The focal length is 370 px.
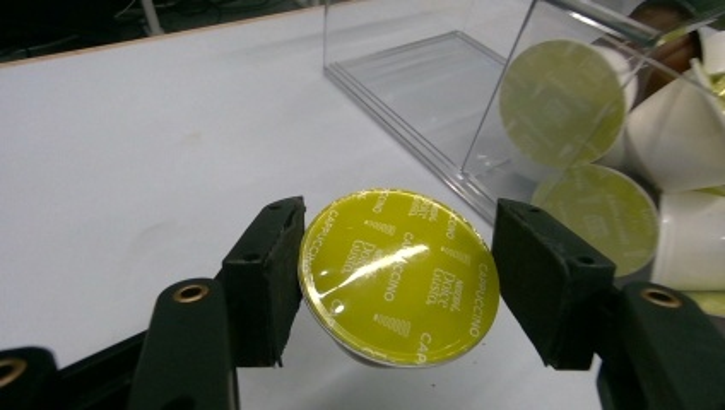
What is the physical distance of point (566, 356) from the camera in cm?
7.2

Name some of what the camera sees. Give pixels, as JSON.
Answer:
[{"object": "yellow-lidded coffee capsule", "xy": [397, 275]}]

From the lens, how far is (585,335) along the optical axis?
70mm
